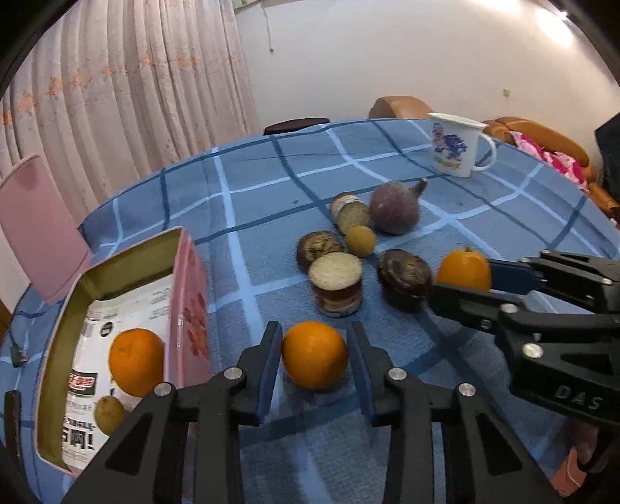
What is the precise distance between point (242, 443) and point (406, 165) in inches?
16.11

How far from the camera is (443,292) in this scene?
10.7 centimetres

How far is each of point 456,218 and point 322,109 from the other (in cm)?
246.0

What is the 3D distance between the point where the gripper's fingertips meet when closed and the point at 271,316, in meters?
0.041

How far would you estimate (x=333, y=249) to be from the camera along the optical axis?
0.589 feet

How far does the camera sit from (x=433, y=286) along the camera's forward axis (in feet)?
0.366

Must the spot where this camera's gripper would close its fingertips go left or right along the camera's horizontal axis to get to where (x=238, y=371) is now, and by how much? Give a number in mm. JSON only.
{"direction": "left", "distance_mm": 27}

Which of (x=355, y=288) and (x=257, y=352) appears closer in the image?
(x=257, y=352)

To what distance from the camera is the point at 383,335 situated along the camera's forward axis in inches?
5.54

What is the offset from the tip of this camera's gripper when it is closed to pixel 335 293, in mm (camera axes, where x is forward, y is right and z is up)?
(9, 14, 20)

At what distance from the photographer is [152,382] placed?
0.353 ft

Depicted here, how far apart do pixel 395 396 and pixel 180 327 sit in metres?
0.111

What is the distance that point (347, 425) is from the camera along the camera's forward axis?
10.2cm

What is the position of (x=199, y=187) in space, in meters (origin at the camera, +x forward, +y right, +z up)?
(0.337, -0.181, 0.129)

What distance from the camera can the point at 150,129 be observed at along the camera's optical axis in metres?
0.939

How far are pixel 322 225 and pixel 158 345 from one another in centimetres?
18.3

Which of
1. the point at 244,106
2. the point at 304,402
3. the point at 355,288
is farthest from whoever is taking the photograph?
the point at 244,106

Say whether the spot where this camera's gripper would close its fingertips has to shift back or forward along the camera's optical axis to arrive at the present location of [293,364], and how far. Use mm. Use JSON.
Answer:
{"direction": "back", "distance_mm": 24}

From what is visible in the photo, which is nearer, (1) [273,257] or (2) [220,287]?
(2) [220,287]

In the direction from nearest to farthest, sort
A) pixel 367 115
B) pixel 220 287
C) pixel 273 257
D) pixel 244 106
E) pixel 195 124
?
1. pixel 220 287
2. pixel 273 257
3. pixel 195 124
4. pixel 244 106
5. pixel 367 115

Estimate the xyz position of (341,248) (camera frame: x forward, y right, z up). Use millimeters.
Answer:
(184, 22, 14)

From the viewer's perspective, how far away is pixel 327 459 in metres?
0.090

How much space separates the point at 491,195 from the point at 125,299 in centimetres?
47.9

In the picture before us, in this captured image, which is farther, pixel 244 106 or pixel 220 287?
pixel 244 106

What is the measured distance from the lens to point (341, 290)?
13.8 cm

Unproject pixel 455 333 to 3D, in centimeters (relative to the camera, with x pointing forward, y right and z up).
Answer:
(13.1, 9.3, -4.3)

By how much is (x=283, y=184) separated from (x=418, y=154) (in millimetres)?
261
